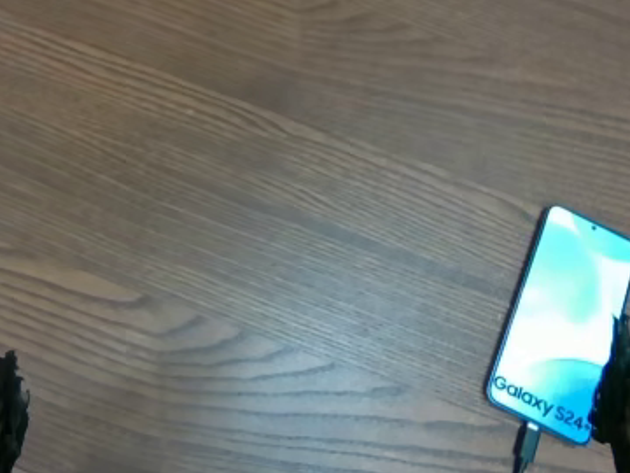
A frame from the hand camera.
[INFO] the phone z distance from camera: 38.9 cm.
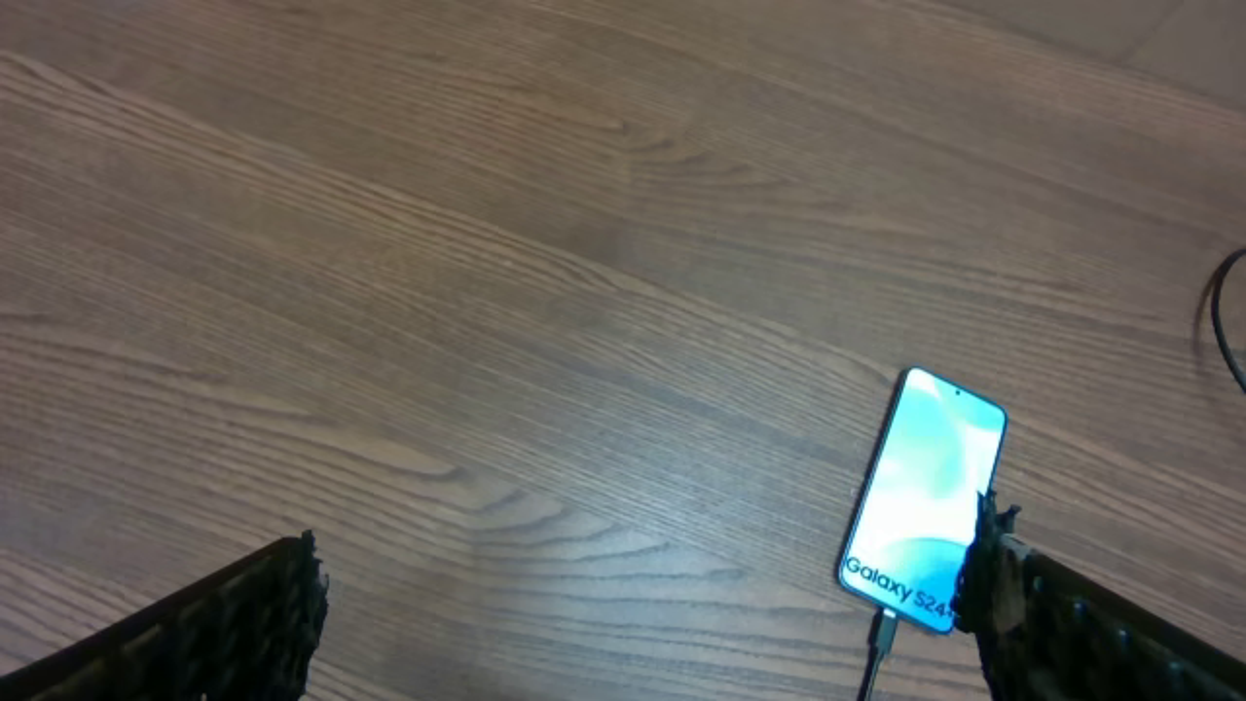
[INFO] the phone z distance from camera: 41.1 cm.
